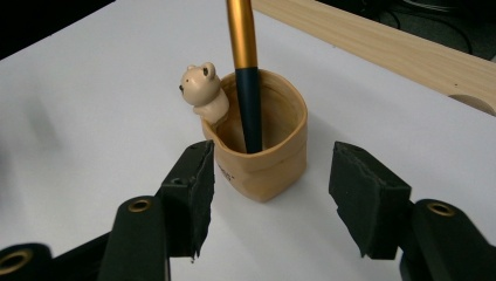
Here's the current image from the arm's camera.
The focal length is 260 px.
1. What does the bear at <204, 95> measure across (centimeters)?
I'd estimate 2.3 cm.
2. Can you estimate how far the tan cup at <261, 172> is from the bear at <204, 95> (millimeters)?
Close to 62 mm.
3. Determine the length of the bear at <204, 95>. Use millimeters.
It measures roughly 39 mm.
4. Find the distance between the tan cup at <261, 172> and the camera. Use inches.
That's 6.6 in.
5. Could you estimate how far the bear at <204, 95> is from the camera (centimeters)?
That's 15.9 cm.
